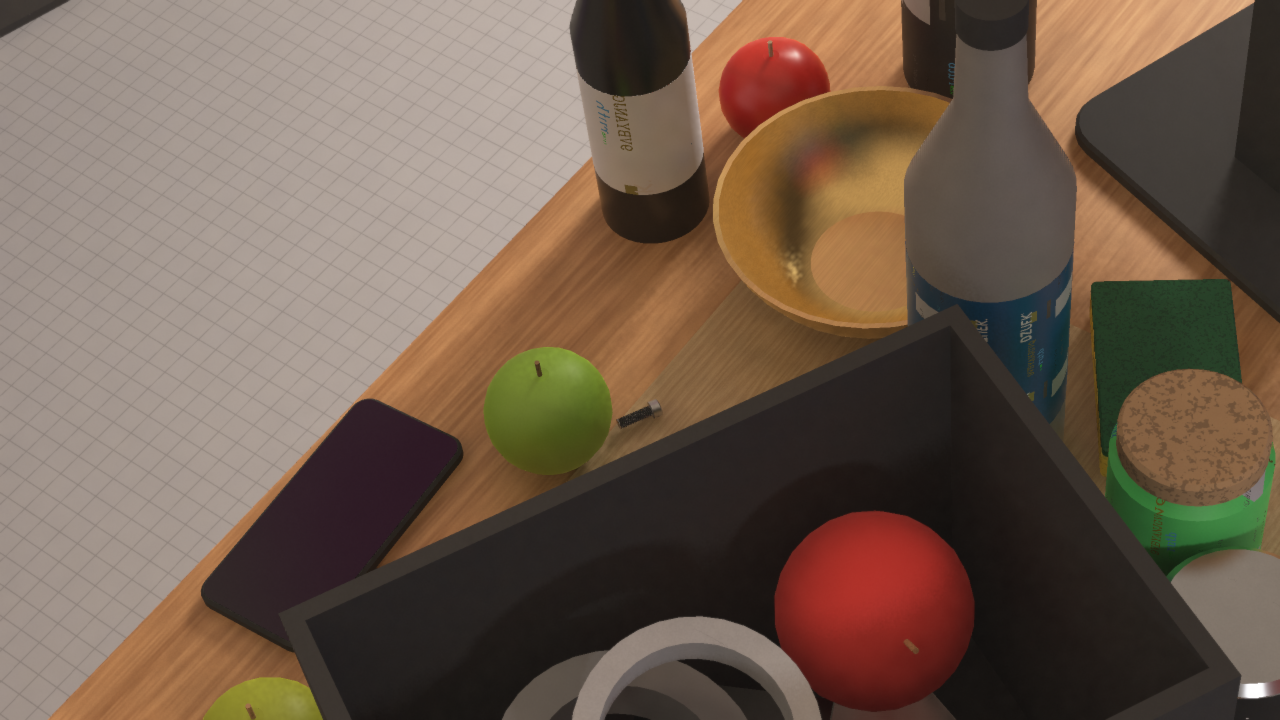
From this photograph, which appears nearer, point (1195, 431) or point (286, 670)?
point (1195, 431)

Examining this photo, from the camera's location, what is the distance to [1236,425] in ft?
3.36

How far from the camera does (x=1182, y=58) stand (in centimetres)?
134.1

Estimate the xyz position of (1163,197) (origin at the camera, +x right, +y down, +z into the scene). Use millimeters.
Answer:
(279, -87, 1280)

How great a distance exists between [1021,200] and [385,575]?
319 mm

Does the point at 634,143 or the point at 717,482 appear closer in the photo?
the point at 717,482

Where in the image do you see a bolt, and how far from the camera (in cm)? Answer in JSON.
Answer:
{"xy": [641, 414], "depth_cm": 123.2}

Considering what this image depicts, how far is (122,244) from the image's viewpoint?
254.9cm

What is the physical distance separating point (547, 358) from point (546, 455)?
0.05 metres

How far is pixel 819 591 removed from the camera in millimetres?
954

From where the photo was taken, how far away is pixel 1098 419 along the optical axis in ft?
3.90

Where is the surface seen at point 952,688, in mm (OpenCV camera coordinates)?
(145, 153, 1119)

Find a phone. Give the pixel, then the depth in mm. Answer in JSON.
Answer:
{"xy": [333, 516], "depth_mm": 1212}

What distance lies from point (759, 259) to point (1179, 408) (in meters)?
0.30

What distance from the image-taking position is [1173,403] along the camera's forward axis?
103.4cm

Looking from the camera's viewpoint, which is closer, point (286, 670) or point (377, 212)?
point (286, 670)

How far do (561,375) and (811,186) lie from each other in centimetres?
20.4

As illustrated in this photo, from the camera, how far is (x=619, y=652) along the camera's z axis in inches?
36.58

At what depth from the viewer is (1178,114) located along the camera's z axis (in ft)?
4.32
